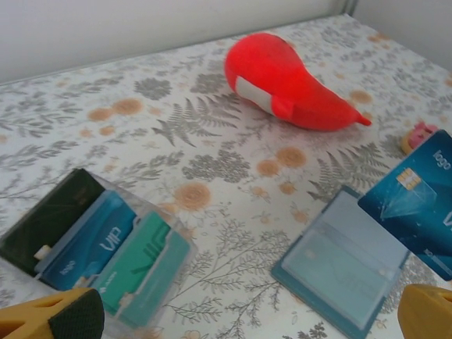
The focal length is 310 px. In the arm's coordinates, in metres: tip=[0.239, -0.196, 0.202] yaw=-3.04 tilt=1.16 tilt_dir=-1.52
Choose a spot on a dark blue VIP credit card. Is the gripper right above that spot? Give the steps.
Dark blue VIP credit card: pixel (430, 205)
Going straight down, the gripper lands: below the image
Offset right in the image ≈ 0.101 m
Offset up in the image ≈ 0.064 m
Image right, in the arm's axes = (cos(yaw), sin(yaw)) = (cos(-3.04), sin(-3.04)) = (-0.995, -0.101)
Image up, in the arm's axes = (-sin(yaw), cos(yaw)) = (0.101, -0.995)
Move = offset right × image right + offset up × image up = 0.101 × (-0.995, -0.101) + 0.064 × (0.101, -0.995) = (-0.094, -0.074) m
Goal = tip + move = (0.239, -0.196) + (-0.094, -0.074) = (0.145, -0.270) m
Distance to move = √((-0.094)² + (-0.074)²) = 0.120 m
Lined up (within 0.02 m)? 0.120 ≥ 0.02, so no
